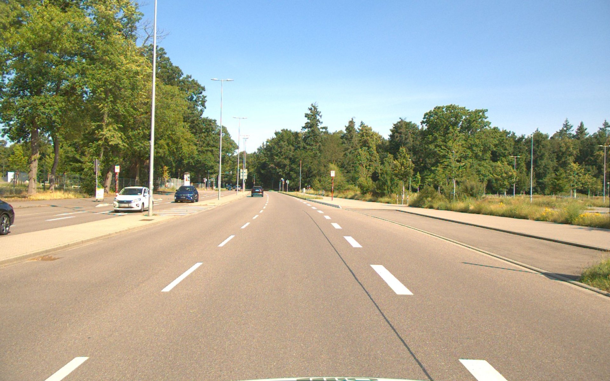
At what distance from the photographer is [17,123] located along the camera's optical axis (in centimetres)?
4016

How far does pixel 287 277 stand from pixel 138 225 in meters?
11.6

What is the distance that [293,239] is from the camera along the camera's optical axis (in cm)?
1483

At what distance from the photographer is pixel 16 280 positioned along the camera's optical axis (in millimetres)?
8033

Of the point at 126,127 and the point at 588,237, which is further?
the point at 126,127

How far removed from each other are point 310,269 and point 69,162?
70.1 m

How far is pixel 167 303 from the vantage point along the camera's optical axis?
666 centimetres

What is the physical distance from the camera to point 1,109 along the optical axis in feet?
137

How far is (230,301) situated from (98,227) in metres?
12.2

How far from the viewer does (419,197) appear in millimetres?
43352

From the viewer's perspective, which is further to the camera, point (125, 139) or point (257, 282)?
point (125, 139)

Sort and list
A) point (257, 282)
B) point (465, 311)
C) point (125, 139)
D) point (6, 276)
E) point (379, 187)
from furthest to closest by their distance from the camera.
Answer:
point (379, 187) > point (125, 139) > point (6, 276) > point (257, 282) > point (465, 311)

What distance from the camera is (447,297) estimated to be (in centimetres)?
730

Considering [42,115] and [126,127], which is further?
[126,127]

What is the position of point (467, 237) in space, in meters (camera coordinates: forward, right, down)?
(15.91, 4.89, 1.47)

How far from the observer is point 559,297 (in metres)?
7.41

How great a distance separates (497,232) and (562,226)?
440 centimetres

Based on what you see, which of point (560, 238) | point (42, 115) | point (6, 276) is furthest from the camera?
point (42, 115)

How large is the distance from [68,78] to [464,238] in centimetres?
3529

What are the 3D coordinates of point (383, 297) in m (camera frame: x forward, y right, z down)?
(7.04, 1.01, 1.44)

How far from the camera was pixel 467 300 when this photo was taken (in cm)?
701

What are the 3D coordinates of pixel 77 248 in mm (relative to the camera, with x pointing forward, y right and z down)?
(12662, -5732, 1427)

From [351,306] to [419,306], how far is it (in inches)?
34.0
